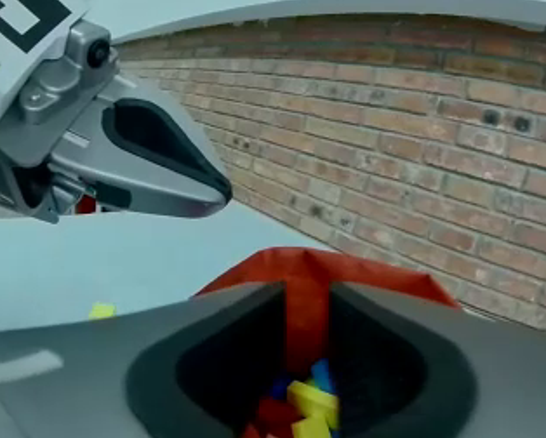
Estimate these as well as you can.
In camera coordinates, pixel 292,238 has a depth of 79 centimetres.
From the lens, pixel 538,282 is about 43 centimetres away.
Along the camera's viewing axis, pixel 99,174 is 13 centimetres out.
